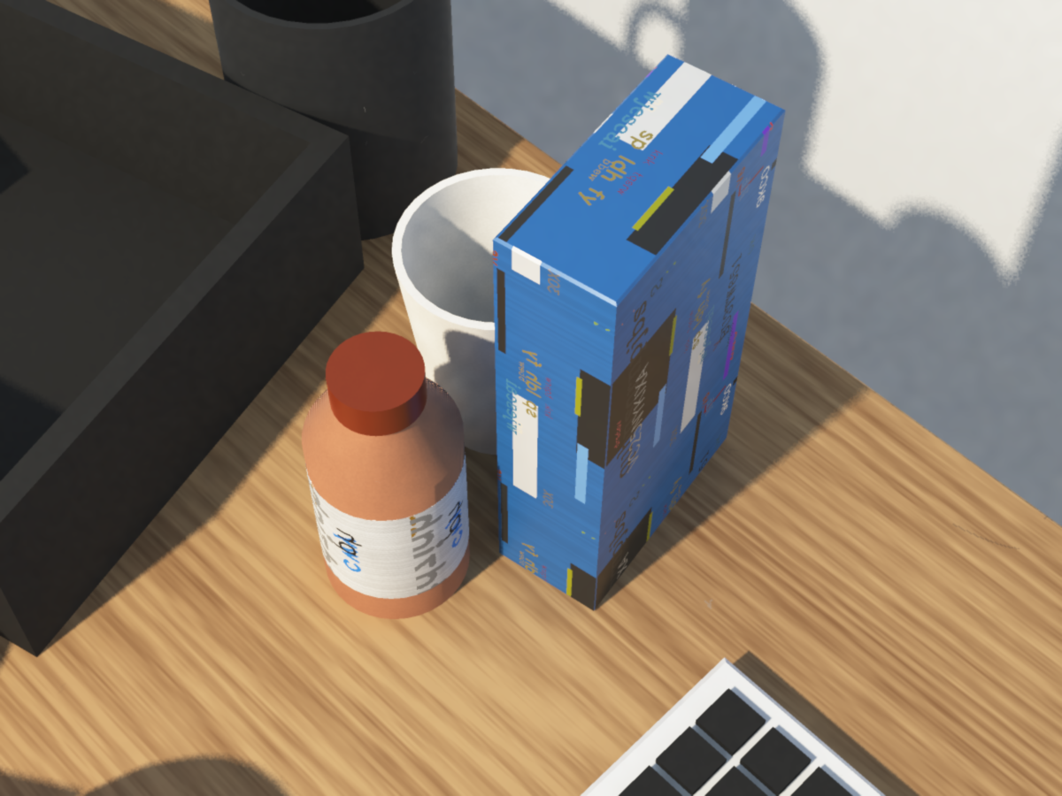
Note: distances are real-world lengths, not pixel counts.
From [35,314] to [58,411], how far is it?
1.93 inches

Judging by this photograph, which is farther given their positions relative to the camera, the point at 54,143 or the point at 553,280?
the point at 54,143

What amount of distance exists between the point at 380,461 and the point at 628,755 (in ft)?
0.411

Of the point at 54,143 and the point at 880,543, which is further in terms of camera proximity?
the point at 54,143

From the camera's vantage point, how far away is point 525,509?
0.557 metres

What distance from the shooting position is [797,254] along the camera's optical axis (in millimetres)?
1043

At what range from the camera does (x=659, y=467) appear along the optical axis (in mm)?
560

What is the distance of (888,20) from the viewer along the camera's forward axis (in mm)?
864

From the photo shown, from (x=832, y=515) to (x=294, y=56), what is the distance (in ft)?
0.832

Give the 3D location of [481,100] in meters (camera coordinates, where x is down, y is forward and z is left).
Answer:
(-0.215, 1.210, 0.036)

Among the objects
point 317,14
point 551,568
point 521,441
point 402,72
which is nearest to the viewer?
point 521,441

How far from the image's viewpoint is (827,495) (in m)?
0.608

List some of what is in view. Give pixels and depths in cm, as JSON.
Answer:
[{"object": "box", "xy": [627, 323], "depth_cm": 45.5}]

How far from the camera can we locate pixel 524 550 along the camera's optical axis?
0.579 m

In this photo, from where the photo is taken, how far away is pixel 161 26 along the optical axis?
2.460ft

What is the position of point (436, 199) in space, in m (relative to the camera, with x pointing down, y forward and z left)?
(-0.068, 0.575, 0.032)

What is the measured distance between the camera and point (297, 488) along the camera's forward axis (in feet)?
1.998

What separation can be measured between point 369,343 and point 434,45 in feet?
0.529
